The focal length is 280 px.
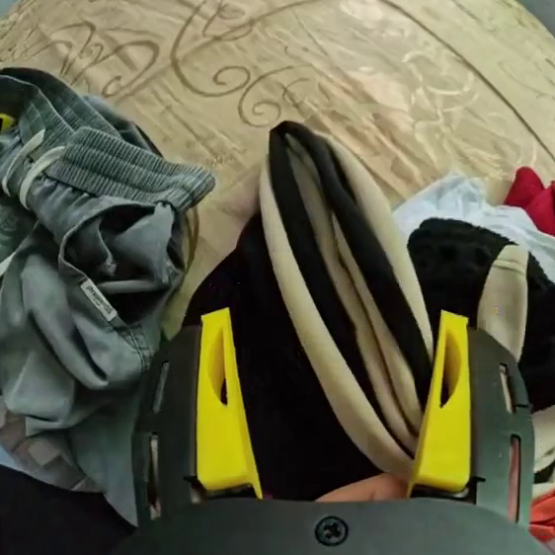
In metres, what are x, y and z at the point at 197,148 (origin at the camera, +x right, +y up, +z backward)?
(-0.112, 0.173, -0.355)

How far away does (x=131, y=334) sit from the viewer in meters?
0.250

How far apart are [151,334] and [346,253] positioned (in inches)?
8.16

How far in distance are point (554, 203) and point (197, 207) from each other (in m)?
0.530

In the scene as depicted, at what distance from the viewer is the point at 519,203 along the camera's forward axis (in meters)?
0.325

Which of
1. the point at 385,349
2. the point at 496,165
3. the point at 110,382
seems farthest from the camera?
the point at 496,165

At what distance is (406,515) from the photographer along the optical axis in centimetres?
3.6

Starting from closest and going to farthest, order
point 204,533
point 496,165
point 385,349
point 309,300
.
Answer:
point 204,533 < point 385,349 < point 309,300 < point 496,165

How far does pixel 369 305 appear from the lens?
0.144 meters

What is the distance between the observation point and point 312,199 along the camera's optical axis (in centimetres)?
21.2

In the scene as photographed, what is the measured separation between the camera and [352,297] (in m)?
0.158

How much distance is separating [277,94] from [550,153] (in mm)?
601

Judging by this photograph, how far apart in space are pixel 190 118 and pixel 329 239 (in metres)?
0.312

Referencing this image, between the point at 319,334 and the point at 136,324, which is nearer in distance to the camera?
the point at 319,334

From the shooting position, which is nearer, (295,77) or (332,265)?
(332,265)

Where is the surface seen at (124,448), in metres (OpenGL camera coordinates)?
(-0.203, -0.199, -0.281)

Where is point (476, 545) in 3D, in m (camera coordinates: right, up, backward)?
(0.035, -0.050, -0.026)

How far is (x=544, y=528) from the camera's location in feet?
0.407

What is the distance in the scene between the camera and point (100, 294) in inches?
8.94

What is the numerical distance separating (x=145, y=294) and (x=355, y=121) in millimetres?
360

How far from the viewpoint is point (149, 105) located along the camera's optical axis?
1.184 ft

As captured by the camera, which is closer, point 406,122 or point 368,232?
point 368,232

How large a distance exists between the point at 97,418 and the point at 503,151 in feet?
2.518
